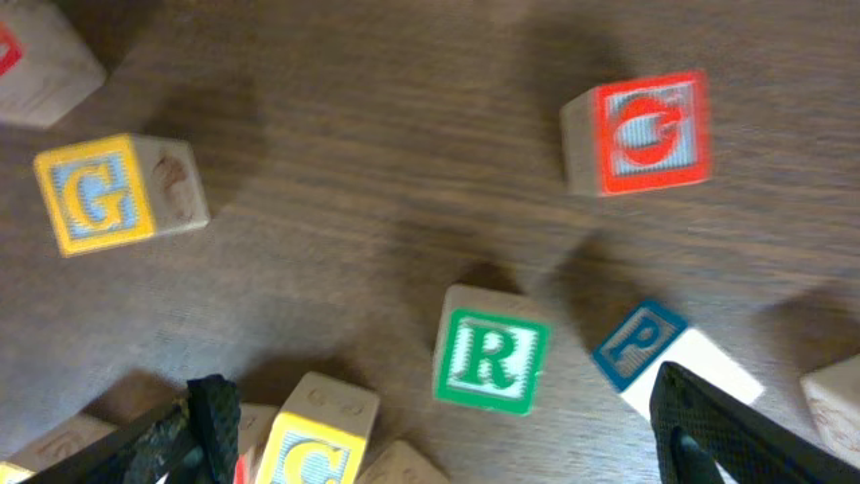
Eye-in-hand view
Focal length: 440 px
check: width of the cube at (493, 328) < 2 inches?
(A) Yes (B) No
(A) Yes
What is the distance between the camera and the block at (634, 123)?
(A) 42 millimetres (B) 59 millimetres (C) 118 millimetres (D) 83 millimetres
(C) 118 millimetres
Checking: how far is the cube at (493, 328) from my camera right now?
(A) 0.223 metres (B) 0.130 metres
(B) 0.130 metres
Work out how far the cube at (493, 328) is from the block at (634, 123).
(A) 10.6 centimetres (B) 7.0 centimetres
(B) 7.0 centimetres
